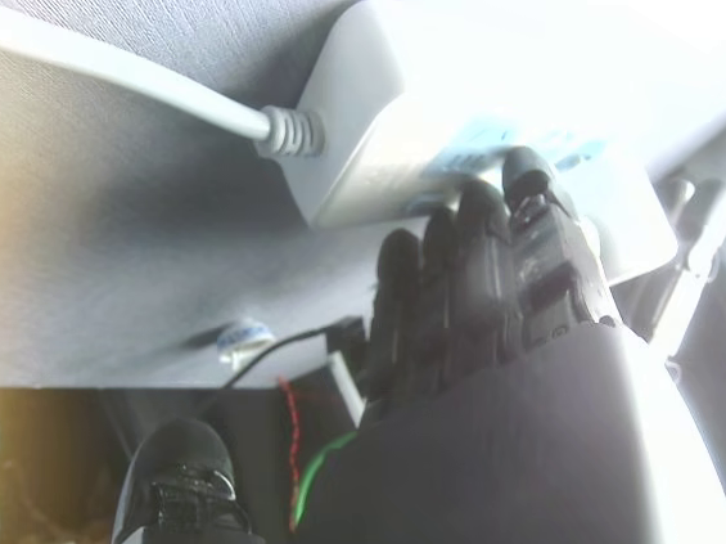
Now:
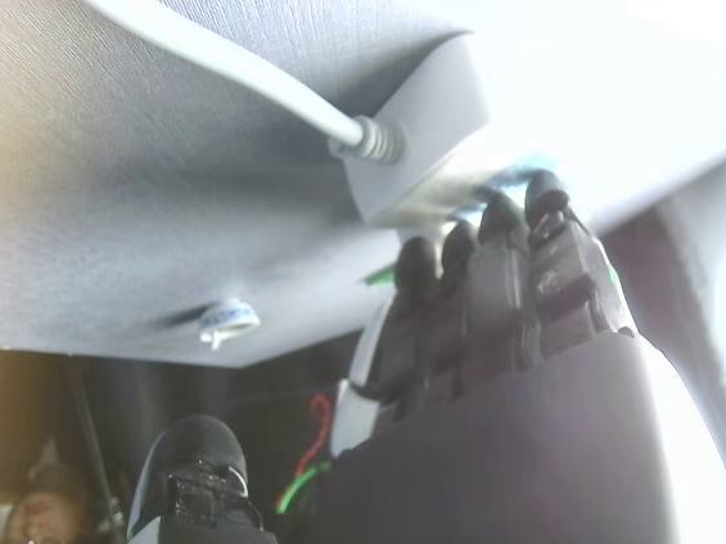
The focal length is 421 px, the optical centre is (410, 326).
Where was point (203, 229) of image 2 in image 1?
[197, 251]
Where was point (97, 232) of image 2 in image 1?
[94, 264]
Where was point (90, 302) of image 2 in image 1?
[107, 335]
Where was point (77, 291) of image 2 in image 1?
[91, 324]
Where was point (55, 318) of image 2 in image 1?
[77, 353]
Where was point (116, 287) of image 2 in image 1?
[128, 317]
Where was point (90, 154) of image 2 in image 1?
[69, 189]
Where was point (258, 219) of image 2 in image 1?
[250, 235]
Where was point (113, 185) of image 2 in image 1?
[99, 217]
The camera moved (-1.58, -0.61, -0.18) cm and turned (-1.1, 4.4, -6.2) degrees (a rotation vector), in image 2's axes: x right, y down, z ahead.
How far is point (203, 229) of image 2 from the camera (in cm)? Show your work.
Same point in image 1: (197, 251)
Lens distortion: small
With the camera's turn undone = (197, 251) rotated by (1.1, -4.4, 6.2) degrees = (164, 214)
Parallax in x = 164 - 203 = -39 px
Pixels from centre = 164 - 410 = -246 px
Depth = (focal length * move right - pixels from centre * move ahead) / parallax = (421 * (-1.58) - (-246) * (-0.18)) / (-39) = (-665.18 - 44.28) / (-39) = -709.46 / (-39) = 18.2 cm
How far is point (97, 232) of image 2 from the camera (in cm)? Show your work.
Same point in image 1: (94, 264)
Lens distortion: small
With the camera's turn undone = (94, 264) rotated by (1.1, -4.4, 6.2) degrees = (49, 214)
Parallax in x = 49 - 97 = -48 px
Pixels from centre = 49 - 410 = -361 px
Depth = (focal length * move right - pixels from centre * move ahead) / parallax = (421 * (-1.58) - (-361) * (-0.18)) / (-48) = (-665.18 - 64.98) / (-48) = -730.16 / (-48) = 15.2 cm
